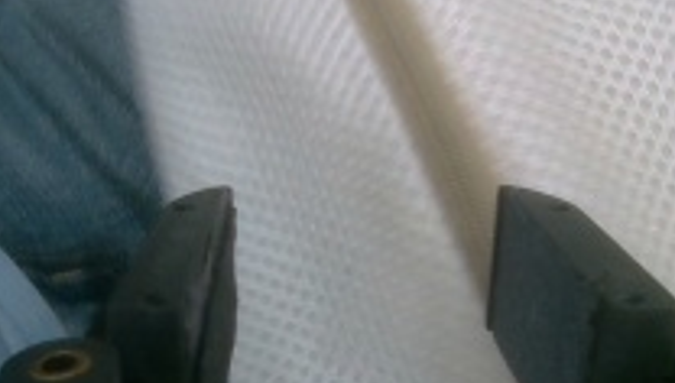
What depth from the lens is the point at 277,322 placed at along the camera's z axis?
165 mm

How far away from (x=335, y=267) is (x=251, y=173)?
0.033m

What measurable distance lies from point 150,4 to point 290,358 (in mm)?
108

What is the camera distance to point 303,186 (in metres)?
0.171

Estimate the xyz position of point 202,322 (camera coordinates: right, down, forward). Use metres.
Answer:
(-0.015, 0.015, 0.078)

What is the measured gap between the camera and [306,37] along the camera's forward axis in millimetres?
175

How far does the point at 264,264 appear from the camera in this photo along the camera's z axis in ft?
0.552

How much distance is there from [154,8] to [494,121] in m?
0.101

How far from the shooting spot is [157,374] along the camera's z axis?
71 mm

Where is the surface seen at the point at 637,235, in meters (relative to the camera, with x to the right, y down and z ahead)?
(0.063, 0.009, 0.151)

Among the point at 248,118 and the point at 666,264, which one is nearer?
the point at 666,264

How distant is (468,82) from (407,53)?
1.7 centimetres

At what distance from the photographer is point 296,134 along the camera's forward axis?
17.3cm

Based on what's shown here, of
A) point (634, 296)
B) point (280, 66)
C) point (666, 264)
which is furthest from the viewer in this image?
point (280, 66)

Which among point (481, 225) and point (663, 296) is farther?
point (481, 225)

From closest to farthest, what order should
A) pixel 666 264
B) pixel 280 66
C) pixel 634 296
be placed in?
pixel 634 296 → pixel 666 264 → pixel 280 66

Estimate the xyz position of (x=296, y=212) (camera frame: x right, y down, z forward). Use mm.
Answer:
(-10, 5, 170)

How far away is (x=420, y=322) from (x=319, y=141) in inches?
1.95

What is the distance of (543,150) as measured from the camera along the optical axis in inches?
6.30

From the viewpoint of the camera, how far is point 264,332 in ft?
0.540

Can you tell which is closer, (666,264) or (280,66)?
(666,264)

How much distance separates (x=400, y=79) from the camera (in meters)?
0.170

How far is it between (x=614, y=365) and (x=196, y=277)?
46 millimetres
